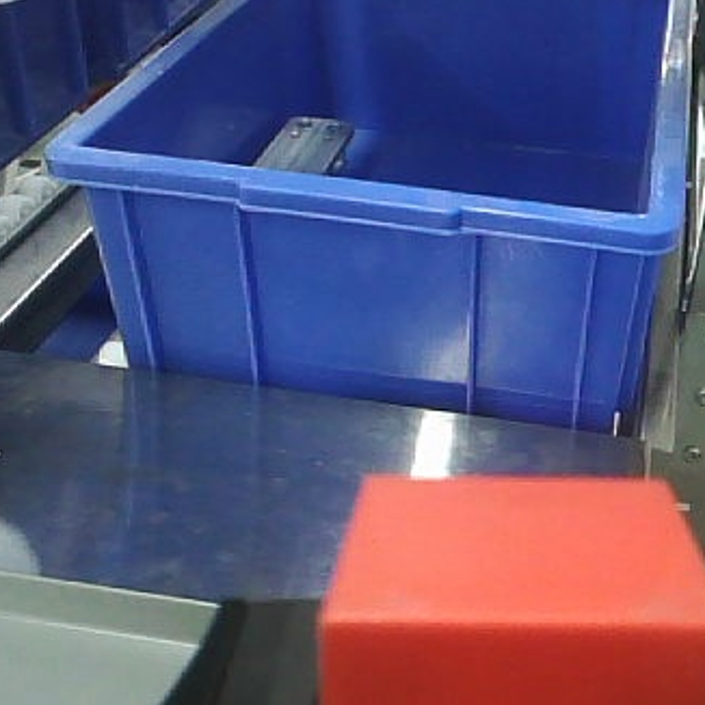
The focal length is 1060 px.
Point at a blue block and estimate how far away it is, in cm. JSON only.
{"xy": [470, 269], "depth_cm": 59.9}
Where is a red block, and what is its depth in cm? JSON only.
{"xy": [526, 632], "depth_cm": 8.1}
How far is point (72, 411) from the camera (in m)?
0.616
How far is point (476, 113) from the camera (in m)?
1.008
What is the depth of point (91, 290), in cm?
82.6
